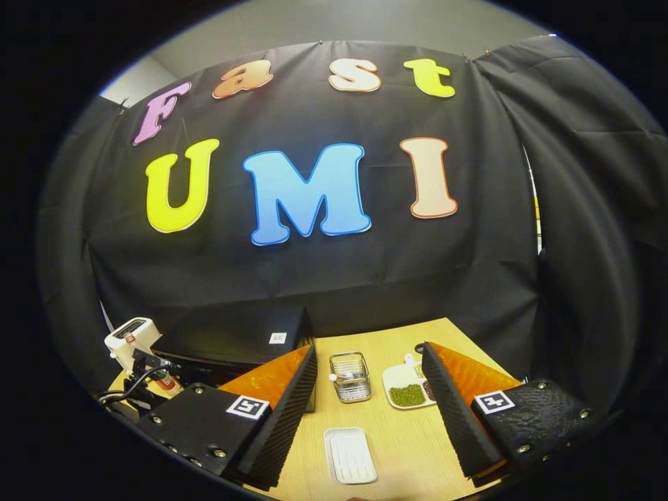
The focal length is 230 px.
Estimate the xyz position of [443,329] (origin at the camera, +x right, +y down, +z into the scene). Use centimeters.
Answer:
(32.7, 27.5, 57.6)

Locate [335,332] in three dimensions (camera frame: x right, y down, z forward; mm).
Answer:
(-2, 284, 640)

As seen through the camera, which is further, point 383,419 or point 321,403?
point 321,403

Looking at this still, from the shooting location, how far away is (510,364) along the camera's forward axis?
1.870ft

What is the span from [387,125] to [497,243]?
1.809 ft

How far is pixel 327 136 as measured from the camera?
564mm

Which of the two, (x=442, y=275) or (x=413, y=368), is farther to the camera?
(x=442, y=275)

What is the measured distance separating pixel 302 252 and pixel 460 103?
2.636 feet

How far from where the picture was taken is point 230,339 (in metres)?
0.395

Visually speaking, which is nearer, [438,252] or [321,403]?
[321,403]

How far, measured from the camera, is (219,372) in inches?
12.63

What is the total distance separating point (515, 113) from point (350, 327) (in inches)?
41.28

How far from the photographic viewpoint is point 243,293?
2.025 feet

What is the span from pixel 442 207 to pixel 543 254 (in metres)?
0.421

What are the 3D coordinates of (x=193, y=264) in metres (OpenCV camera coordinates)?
(-0.446, 0.044, 0.599)

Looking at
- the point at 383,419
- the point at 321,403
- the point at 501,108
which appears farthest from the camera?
the point at 501,108

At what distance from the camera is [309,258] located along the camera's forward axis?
612 millimetres

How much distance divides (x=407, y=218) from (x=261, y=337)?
507mm

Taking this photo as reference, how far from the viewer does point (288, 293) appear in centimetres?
62.2

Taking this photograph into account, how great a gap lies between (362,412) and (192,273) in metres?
0.637

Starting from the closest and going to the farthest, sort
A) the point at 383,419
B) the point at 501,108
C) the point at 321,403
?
the point at 383,419, the point at 321,403, the point at 501,108

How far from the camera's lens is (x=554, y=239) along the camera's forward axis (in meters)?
0.440

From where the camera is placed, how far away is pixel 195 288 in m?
0.608
